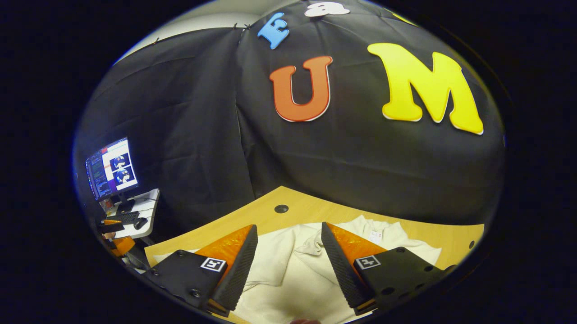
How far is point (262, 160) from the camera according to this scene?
0.82 meters

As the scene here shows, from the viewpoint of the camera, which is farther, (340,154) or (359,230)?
(340,154)

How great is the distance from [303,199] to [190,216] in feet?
2.69

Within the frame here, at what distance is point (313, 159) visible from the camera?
574mm

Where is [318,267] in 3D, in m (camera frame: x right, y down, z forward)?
(0.073, 0.278, 0.260)

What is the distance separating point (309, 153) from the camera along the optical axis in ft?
1.90

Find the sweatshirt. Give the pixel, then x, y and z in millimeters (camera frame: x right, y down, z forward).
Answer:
(288, 270), at (0, 293, 269)

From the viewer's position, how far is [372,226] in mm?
347

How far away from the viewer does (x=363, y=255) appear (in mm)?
77

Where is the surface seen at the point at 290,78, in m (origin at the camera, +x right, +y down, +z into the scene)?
(0.006, -0.430, 0.520)

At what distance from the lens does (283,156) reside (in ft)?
2.27

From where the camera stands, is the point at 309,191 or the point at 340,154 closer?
the point at 340,154

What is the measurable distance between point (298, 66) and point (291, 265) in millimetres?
783

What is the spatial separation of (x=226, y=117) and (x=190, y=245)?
74.6cm

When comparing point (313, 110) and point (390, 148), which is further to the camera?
point (313, 110)

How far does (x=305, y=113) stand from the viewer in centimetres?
53.3

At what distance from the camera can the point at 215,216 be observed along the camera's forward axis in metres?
0.85

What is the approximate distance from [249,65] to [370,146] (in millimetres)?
791
